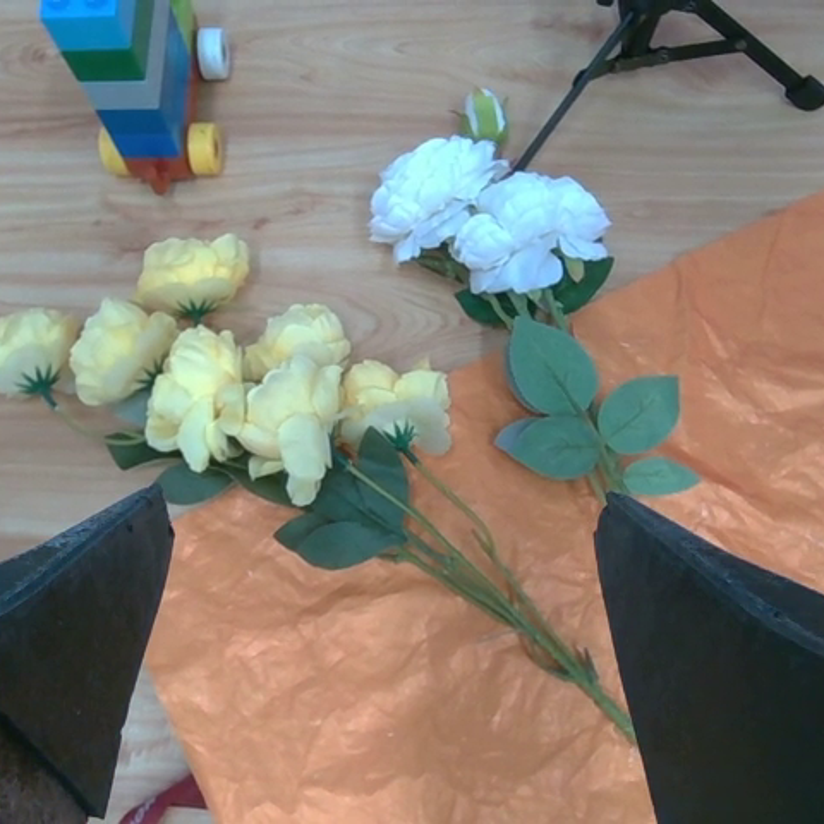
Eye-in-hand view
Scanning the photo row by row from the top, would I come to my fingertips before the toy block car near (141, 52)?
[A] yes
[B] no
[B] no
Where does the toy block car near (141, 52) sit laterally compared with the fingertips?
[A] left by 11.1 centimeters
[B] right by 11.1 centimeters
[A] left by 11.1 centimeters
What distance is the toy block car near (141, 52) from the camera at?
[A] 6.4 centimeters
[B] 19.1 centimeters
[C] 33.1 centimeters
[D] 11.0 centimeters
[C] 33.1 centimeters
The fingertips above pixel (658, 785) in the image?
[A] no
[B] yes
[B] yes
